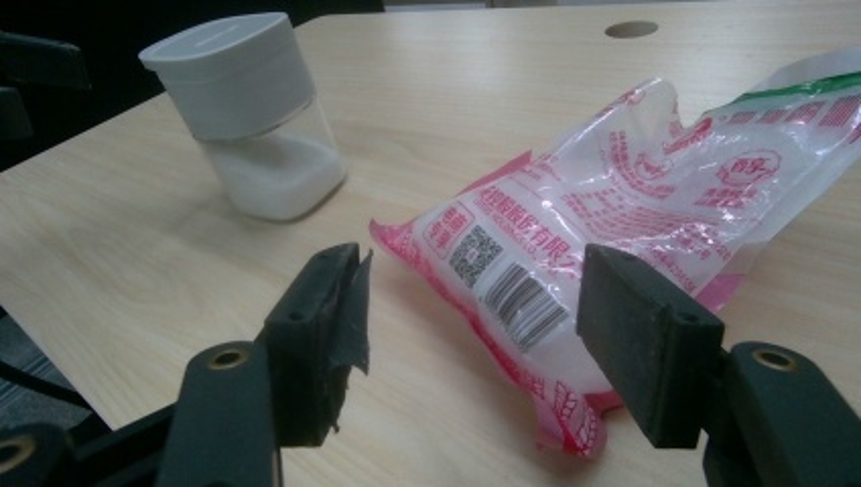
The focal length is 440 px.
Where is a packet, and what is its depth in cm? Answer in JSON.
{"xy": [650, 187], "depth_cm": 19.6}
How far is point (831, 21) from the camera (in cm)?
37.0
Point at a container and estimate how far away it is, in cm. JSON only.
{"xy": [228, 65], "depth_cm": 23.7}
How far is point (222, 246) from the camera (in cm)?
30.1
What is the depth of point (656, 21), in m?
0.45
